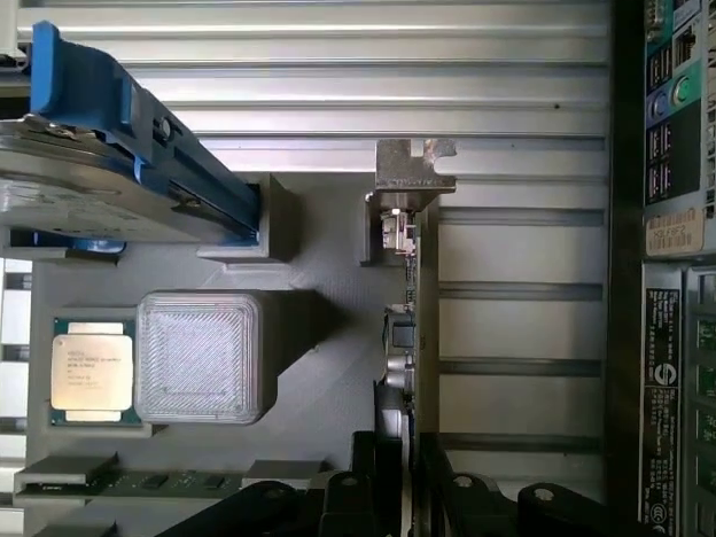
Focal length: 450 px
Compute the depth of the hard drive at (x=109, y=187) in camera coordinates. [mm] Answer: Around 122 mm.
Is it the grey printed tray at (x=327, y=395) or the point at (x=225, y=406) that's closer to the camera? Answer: the point at (x=225, y=406)
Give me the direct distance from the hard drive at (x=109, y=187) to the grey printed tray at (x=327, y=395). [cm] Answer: Around 14.6 cm, point to point.
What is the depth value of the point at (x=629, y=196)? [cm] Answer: Close to 21.5 cm.
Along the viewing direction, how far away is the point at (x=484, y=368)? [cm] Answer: I'd estimate 23.2 cm.
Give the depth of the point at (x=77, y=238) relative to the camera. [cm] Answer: 21.3 cm, roughly.
